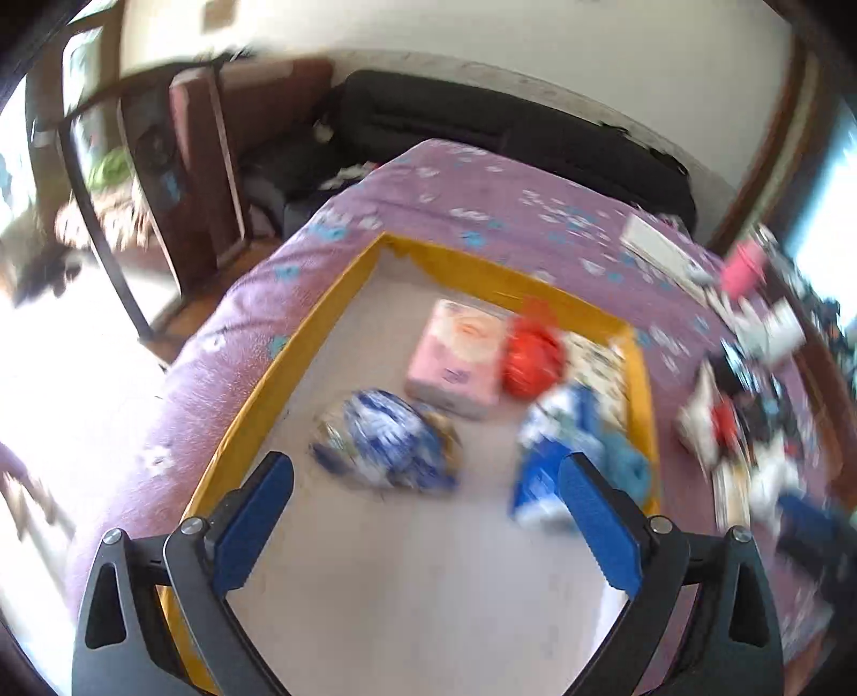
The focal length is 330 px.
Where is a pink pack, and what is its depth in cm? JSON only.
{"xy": [453, 373], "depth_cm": 20.0}
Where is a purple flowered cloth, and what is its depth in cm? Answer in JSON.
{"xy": [498, 209], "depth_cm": 41.8}
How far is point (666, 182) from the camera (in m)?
1.104
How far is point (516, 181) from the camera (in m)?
0.513
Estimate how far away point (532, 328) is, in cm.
22.5
